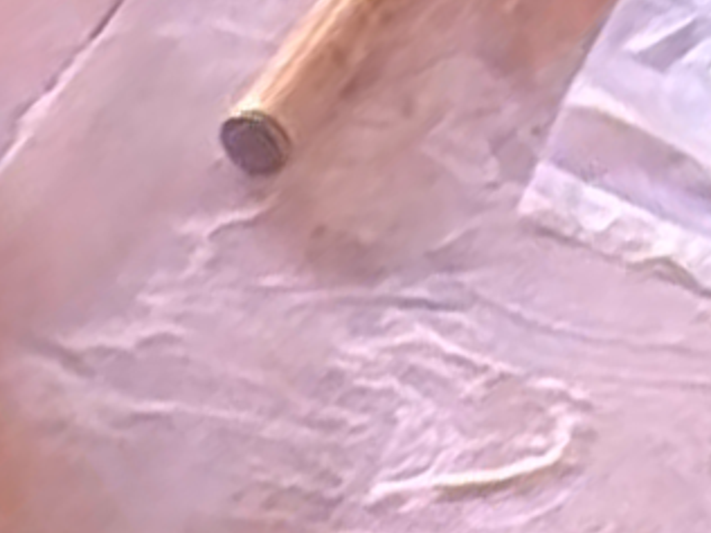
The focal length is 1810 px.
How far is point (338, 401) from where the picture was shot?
535 mm

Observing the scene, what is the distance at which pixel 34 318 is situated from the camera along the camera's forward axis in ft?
1.742

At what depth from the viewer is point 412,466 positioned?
519 millimetres

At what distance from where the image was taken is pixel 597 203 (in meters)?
0.605

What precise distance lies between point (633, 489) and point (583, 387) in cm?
3.8

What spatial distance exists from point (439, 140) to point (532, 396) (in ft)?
0.370

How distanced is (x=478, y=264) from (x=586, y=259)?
0.120 ft

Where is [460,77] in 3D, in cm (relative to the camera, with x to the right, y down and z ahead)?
(3.7, -6.7, 63.9)

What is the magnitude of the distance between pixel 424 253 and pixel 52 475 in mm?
151

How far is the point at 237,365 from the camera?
536mm

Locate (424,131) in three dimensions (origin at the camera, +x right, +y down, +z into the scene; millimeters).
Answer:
(23, -46, 619)

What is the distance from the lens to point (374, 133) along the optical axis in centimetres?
61.5

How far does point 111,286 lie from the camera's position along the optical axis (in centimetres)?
54.7

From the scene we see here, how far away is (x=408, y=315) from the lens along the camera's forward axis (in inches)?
22.10

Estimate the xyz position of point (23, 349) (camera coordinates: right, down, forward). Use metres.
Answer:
(-0.096, 0.024, 0.520)

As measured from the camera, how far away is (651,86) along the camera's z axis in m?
0.652

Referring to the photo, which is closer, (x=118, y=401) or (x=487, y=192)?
(x=118, y=401)

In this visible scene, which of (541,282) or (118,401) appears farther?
(541,282)

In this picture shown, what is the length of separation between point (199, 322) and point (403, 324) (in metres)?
0.064

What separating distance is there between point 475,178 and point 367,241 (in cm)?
5.0

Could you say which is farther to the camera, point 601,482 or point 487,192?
point 487,192
